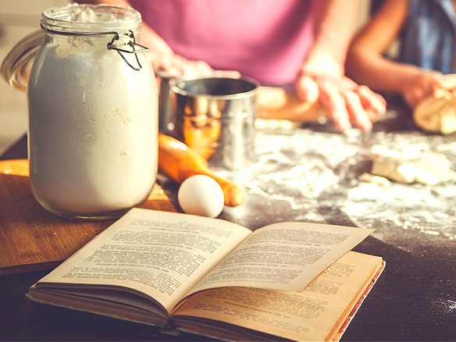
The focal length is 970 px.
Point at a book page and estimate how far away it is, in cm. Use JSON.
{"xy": [151, 254], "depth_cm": 95.0}
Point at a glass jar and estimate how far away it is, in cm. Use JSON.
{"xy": [91, 113], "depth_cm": 100.8}
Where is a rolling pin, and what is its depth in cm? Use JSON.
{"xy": [193, 165], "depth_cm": 117.2}
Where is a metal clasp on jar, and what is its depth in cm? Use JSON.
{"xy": [113, 44], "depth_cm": 101.0}
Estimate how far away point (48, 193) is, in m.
1.040
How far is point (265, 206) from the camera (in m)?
1.143
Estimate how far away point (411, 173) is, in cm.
122.9
